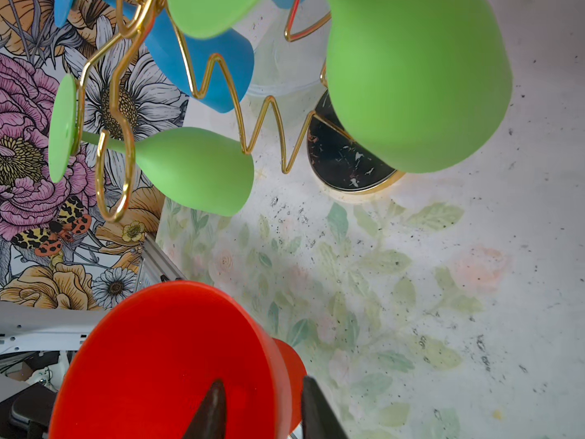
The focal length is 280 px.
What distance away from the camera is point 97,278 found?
691 mm

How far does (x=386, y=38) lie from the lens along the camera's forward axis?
0.384 feet

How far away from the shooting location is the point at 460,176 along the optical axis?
0.313m

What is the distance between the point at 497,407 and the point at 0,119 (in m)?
0.834

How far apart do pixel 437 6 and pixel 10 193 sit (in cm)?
74.4

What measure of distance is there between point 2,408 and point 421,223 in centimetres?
46.8

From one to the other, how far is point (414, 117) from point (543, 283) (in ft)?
0.756

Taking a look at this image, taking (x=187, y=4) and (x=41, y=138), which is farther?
(x=41, y=138)

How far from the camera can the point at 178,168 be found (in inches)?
9.69

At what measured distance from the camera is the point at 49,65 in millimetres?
498

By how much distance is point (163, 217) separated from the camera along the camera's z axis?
2.301 feet

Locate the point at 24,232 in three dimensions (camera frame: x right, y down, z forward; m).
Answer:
(-0.590, 0.025, 0.544)

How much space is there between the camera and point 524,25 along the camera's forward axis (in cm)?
29.7

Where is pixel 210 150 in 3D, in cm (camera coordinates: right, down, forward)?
(-8.0, -6.1, 26.3)

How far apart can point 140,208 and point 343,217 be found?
1.925 feet

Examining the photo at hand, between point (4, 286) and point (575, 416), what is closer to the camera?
point (575, 416)

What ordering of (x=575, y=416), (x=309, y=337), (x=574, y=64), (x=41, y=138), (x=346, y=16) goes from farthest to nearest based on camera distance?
(x=41, y=138) → (x=309, y=337) → (x=574, y=64) → (x=575, y=416) → (x=346, y=16)

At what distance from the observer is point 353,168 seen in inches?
14.39

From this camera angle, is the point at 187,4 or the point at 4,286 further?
the point at 4,286

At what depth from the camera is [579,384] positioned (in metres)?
0.249

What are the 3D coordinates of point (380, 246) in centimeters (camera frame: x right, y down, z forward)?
(10.6, 3.3, 35.5)

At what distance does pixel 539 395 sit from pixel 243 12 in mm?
355

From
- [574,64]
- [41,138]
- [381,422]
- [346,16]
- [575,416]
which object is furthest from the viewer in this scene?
[41,138]
